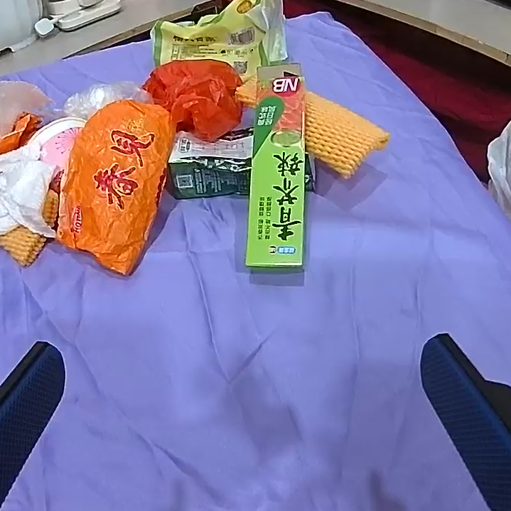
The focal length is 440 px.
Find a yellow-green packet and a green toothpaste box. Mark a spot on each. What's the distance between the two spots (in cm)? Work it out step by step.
Yellow-green packet: pixel (219, 33), depth ~ 46.8 cm
Green toothpaste box: pixel (279, 171), depth ~ 30.9 cm
Difference in the image plane ~ 18.2 cm
Depth difference = 46.8 - 30.9 = 15.9 cm
Distance = sqrt(difference in the image plane**2 + depth difference**2) = sqrt(18.2**2 + 15.9**2) = 24.2 cm
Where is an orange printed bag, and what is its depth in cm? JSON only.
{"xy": [116, 181], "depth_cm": 32.0}
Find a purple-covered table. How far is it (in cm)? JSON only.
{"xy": [208, 391], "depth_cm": 25.4}
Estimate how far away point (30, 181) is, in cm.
32.4
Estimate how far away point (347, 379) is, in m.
0.253
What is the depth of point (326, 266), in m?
0.315
